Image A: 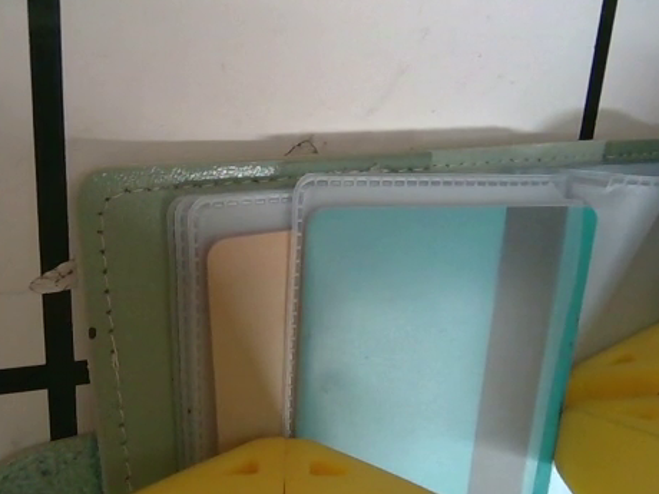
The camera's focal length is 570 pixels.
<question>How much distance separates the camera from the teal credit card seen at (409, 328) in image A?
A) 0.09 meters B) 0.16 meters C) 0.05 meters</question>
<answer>A)</answer>
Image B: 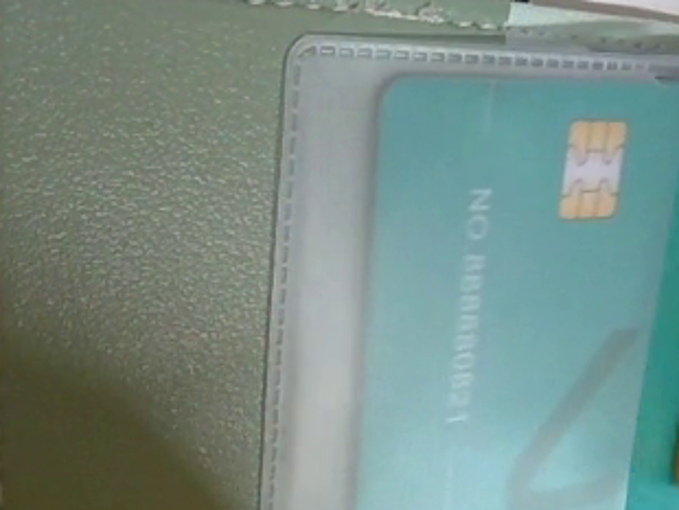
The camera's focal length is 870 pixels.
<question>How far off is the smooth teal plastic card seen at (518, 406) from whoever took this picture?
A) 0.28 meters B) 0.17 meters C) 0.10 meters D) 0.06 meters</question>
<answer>C)</answer>
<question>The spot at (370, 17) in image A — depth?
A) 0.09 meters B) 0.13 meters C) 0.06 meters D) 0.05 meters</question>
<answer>A)</answer>
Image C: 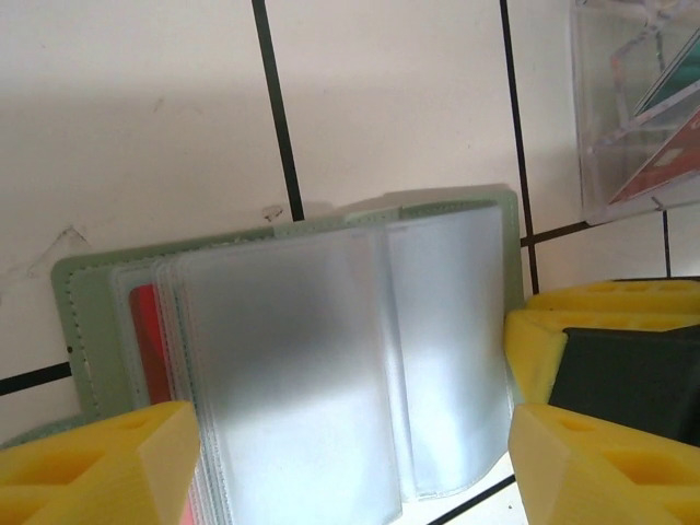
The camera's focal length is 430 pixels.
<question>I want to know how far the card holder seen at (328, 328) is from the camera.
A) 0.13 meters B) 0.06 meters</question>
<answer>A)</answer>
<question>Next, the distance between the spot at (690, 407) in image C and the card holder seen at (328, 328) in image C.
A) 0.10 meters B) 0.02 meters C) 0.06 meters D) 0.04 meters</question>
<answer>A)</answer>
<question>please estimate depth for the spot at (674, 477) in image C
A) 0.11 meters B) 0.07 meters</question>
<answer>B)</answer>
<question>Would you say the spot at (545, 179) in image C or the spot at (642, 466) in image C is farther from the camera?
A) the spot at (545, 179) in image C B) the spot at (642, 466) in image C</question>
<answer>A)</answer>
